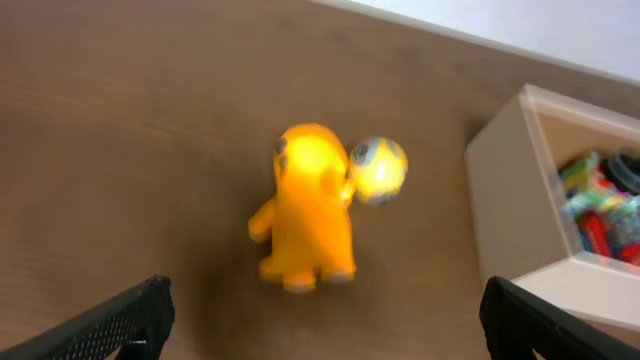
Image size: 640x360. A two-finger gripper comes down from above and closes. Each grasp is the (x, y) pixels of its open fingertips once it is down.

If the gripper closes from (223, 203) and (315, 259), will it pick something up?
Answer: No

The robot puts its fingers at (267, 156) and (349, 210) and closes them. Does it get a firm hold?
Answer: Yes

